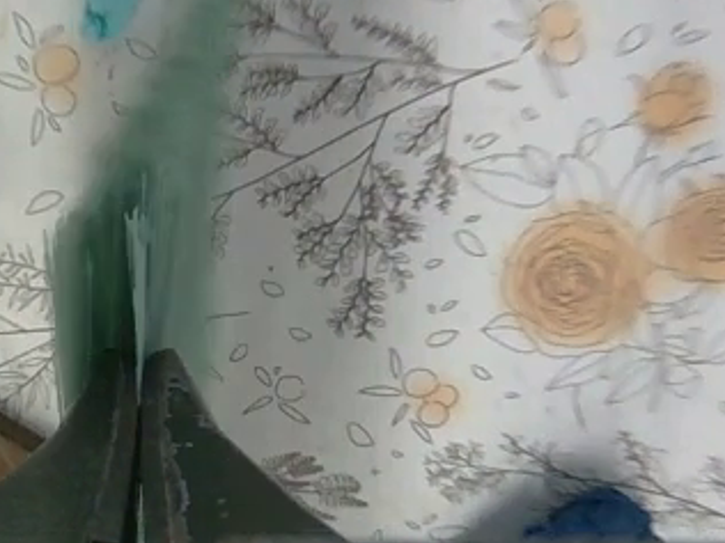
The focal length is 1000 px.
Determine the distance from the spot at x=450, y=200 to the spot at x=700, y=225.
[a] 45.9 cm
[b] 6.9 cm
[c] 13.0 cm
[d] 24.4 cm

[b] 6.9 cm

Tell me the distance from the camera to the spot at x=700, y=225.
[a] 30.0 cm
[b] 53.2 cm
[c] 94.5 cm

[a] 30.0 cm

Camera-wise, the spot at x=450, y=200 or the spot at x=223, y=443, which is closer?
[a] the spot at x=450, y=200
[b] the spot at x=223, y=443

[b] the spot at x=223, y=443

Camera-to-spot at x=398, y=514 range?
[a] 29.6 cm
[b] 44.4 cm

[a] 29.6 cm

Range to the spot at x=274, y=271?
[a] 45.9 cm
[b] 17.4 cm
[c] 28.3 cm

[c] 28.3 cm

How far off is the spot at x=310, y=319 from whoever took this picture?
[a] 28.6 cm
[b] 14.9 cm

[a] 28.6 cm

In this picture, how far from the camera is the spot at x=246, y=129?
[a] 27.7 cm
[b] 42.3 cm

[a] 27.7 cm

